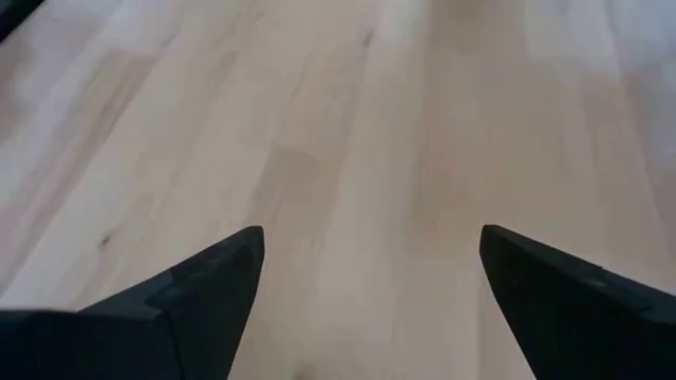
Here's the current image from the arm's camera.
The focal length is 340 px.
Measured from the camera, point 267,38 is 255 mm away.
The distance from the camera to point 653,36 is 354 mm.
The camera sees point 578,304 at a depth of 69 mm.
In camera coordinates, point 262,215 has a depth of 193 mm.
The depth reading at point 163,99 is 215 mm.
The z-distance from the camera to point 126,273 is 168 mm.
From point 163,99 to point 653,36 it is 471 mm.
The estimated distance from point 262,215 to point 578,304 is 154 mm.
